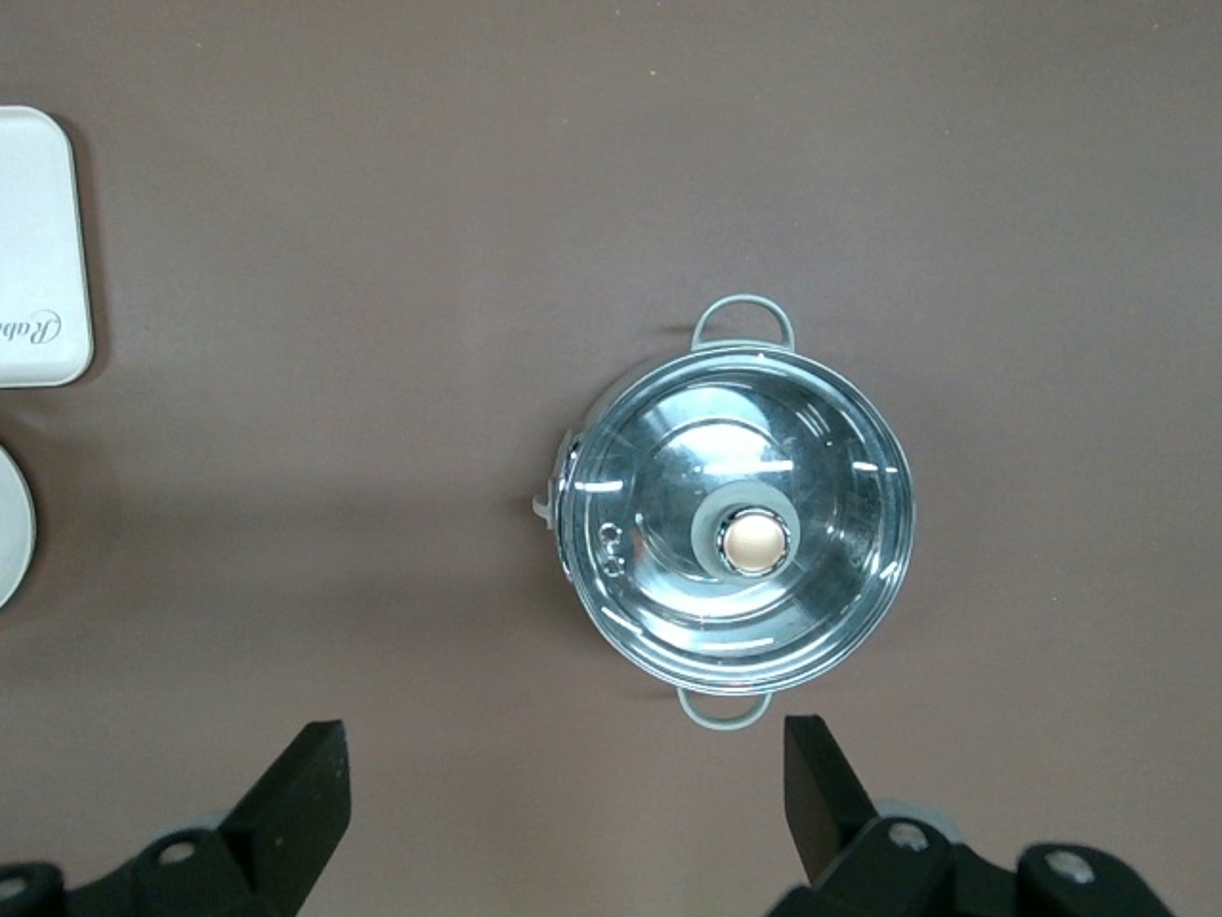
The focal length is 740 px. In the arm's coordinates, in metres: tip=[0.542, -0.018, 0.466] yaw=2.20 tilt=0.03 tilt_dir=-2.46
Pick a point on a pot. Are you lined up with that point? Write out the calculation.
Pot: at (745, 539)
Where the gripper would land: (596, 502)
Offset right in the image ~ 0.091 m
Offset up in the image ~ -0.014 m
Image right, in the arm's axes = (cos(yaw), sin(yaw)) = (cos(2.20), sin(2.20)) = (-0.589, 0.808)
Image up, in the arm's axes = (-sin(yaw), cos(yaw)) = (-0.808, -0.589)
Move = offset right * image right + offset up * image up = 0.091 * (-0.589, 0.808) + (-0.014) * (-0.808, -0.589) = (-0.042, 0.082) m
Goal = tip + move = (0.542, -0.018) + (-0.042, 0.082) = (0.500, 0.064) m
Distance to move = sqrt((-0.042)**2 + 0.082**2) = 0.092 m
Lined up (within 0.02 m)? 0.092 >= 0.02, so no
